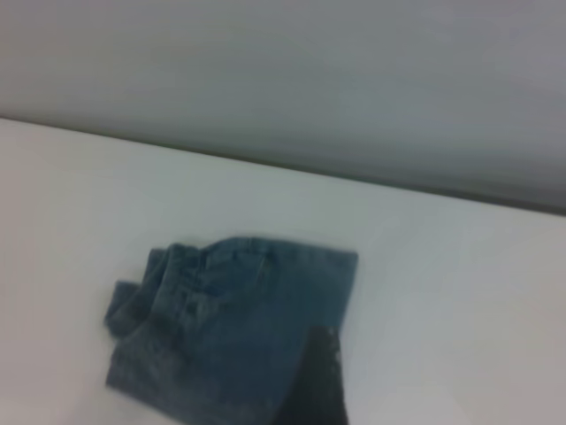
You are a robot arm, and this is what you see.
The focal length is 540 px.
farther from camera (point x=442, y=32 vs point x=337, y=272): point x=337, y=272
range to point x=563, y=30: 0.476 metres
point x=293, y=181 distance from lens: 0.728 metres
